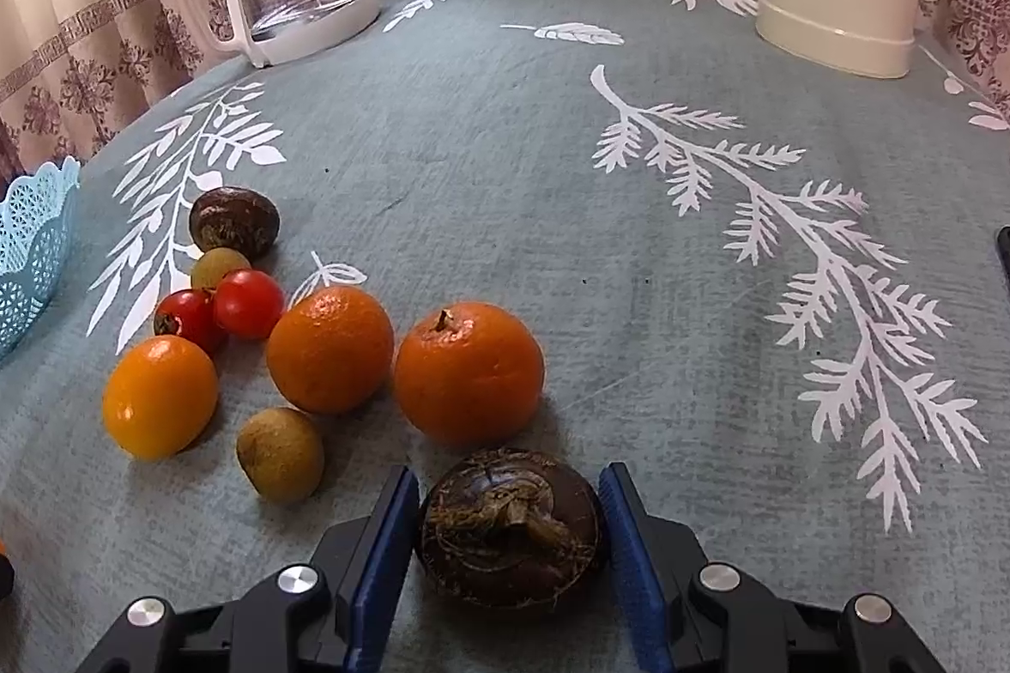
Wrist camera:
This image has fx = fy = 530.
Which way does the tomato at pixel (248,301) slide in the picture if it's pulled toward the round orange fruit at pixel (468,371), right or left?
Options: left | right
right
Sweeping a vertical line from the image's left edge toward its right, would it reach the tomato at pixel (248,301) before the round orange fruit at pixel (468,371)?
Options: yes | no
yes
